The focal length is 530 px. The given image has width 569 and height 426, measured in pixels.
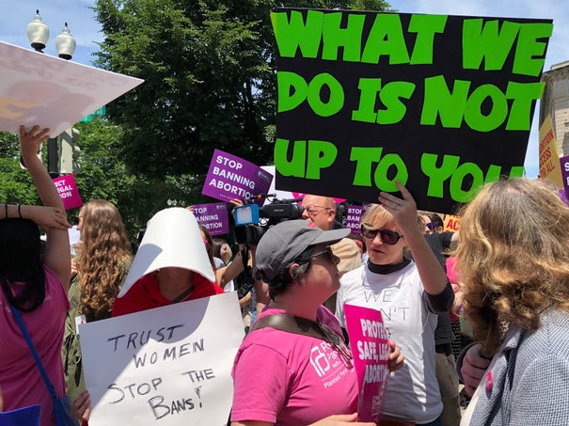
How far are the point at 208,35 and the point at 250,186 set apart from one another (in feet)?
38.8

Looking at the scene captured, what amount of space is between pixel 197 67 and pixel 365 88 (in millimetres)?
16791

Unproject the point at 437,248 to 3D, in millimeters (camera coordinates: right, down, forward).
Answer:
(1062, 247, 3697)

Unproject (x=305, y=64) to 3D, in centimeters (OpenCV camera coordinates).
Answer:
(10, -69, 246)

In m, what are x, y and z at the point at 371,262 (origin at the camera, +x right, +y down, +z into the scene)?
(0.49, 0.28, 3.02)

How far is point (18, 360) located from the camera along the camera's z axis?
2.42 metres

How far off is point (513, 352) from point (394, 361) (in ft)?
2.84

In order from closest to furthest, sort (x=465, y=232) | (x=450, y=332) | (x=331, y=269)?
(x=465, y=232) < (x=331, y=269) < (x=450, y=332)

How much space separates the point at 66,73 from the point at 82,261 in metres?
1.35

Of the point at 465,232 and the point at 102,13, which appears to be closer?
the point at 465,232

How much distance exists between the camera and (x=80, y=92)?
8.29 feet

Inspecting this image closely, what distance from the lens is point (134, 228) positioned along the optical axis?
84.6ft

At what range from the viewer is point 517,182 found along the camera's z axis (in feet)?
5.41

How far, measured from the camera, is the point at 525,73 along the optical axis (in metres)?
2.32

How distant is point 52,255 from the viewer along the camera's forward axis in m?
2.61

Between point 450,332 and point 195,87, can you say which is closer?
point 450,332

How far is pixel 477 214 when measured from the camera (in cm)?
165

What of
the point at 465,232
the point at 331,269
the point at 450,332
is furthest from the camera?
the point at 450,332

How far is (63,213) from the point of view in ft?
8.80

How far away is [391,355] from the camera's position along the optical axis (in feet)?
7.33

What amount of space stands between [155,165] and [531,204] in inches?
760

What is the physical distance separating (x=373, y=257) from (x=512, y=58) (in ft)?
3.99
